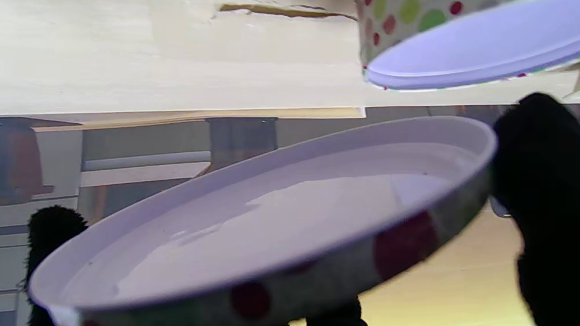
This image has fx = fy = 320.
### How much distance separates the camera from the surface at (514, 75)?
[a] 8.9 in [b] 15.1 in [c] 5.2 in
a

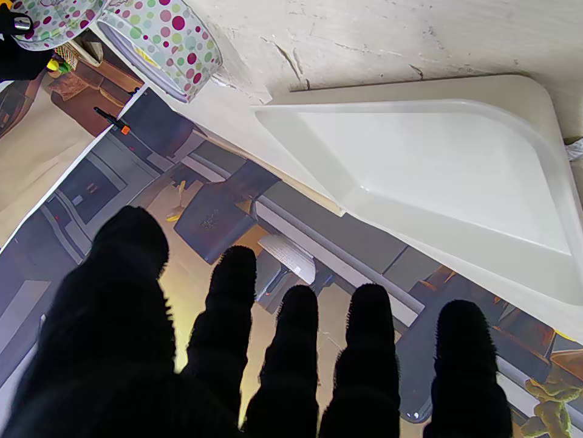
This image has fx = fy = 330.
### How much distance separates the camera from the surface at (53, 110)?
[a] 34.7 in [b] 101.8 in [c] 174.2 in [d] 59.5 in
b

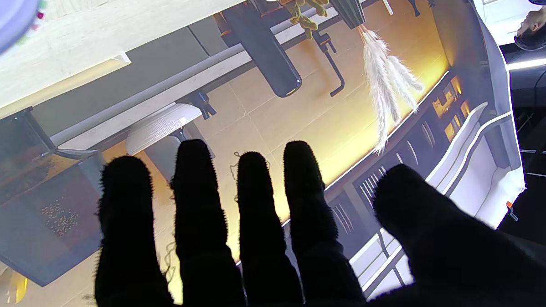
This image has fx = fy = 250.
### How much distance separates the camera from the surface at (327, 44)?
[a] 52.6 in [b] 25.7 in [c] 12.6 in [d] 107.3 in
b

